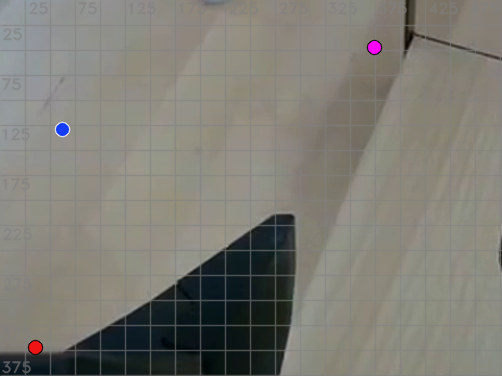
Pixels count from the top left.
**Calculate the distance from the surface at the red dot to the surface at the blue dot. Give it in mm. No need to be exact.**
122mm

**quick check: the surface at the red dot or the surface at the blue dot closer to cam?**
the surface at the red dot

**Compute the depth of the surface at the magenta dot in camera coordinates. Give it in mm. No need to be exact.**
327mm

